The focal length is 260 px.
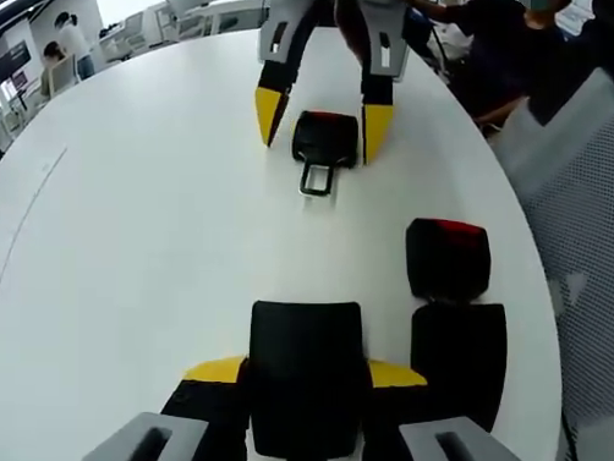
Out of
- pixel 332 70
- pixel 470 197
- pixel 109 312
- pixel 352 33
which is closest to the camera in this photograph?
pixel 109 312

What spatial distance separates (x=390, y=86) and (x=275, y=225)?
0.13 m

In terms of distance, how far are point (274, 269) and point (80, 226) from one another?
19.8cm

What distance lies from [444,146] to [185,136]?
265 millimetres

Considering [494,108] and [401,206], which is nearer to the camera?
[401,206]

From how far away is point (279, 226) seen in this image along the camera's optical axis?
0.574ft

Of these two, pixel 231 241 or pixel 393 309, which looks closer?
pixel 393 309

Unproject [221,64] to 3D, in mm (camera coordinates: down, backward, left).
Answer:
(-275, -346, 138)

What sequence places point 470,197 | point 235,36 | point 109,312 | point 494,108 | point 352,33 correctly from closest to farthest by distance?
point 109,312 → point 352,33 → point 470,197 → point 235,36 → point 494,108

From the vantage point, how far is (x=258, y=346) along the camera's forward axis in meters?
0.10

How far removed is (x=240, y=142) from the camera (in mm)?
224

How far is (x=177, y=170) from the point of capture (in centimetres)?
20.6

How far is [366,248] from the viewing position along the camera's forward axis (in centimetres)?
16.6

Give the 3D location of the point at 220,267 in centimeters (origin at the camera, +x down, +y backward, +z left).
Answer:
(2.4, -15.9, 5.5)

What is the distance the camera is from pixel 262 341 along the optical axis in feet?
0.33

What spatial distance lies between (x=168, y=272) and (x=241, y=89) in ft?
0.80

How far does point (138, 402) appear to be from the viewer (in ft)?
0.35

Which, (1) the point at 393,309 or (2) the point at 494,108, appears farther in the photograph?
(2) the point at 494,108

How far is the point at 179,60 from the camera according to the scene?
1.275 feet

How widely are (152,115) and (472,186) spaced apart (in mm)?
372

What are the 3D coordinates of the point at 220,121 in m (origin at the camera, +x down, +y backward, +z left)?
(-0.115, -0.245, 0.090)

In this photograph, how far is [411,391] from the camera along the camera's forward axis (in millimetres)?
70

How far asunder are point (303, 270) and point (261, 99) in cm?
13.4
